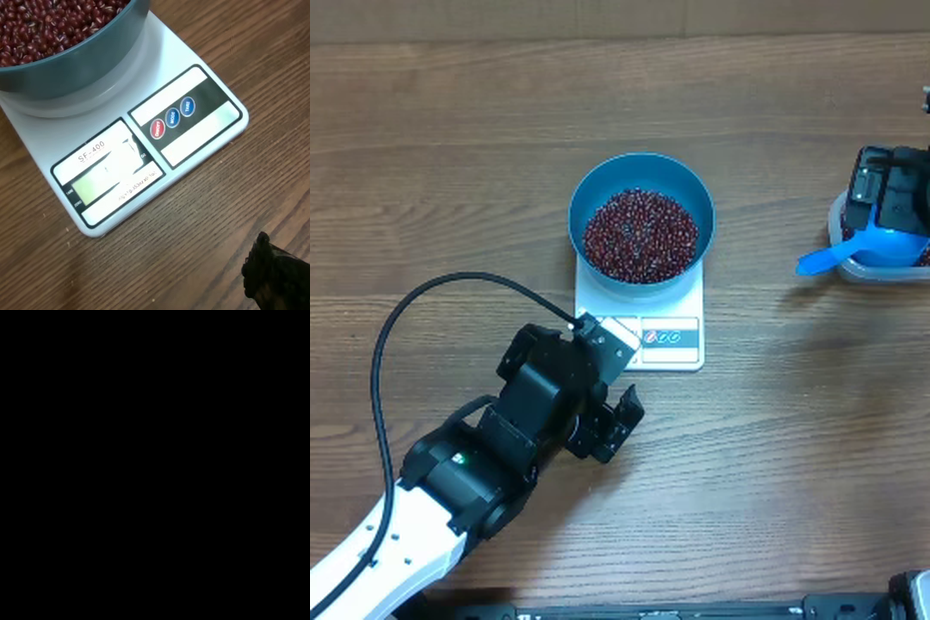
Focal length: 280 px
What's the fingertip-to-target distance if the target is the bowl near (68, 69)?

10.8 cm

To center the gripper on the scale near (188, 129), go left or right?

right

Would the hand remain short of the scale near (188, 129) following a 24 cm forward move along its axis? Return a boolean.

false

